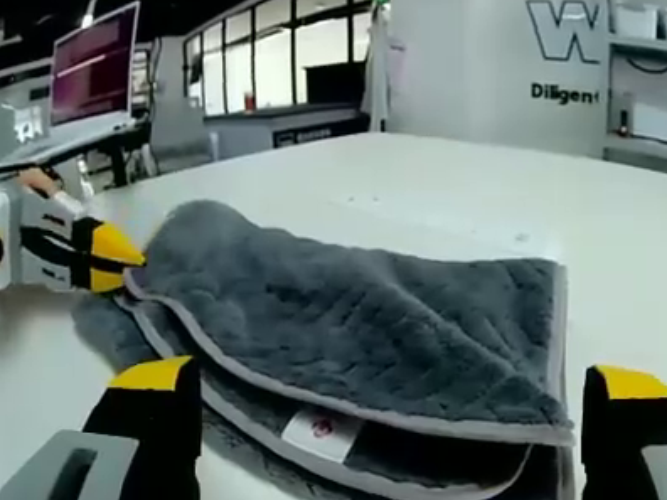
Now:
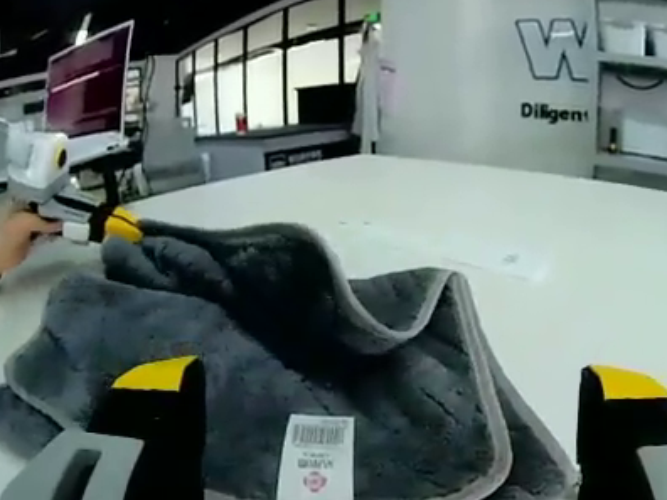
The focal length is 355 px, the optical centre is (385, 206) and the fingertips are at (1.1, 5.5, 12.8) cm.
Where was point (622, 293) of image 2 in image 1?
[632, 275]
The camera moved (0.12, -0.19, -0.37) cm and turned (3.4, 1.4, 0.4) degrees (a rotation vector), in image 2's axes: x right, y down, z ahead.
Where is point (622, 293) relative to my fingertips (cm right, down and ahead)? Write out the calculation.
Same point in image 1: (632, 275)
Lens distortion: too large to triangulate
Depth by eye ≈ 27.3 cm
Right of the camera ≈ 22.3 cm
Down from the camera ≈ 8.3 cm
Offset = (right, down, depth) − fingertips = (22.3, 8.3, 27.3) − (1.1, 5.5, 12.8) = (21.2, 2.8, 14.5) cm
Would closing now pinch that exact spot? no
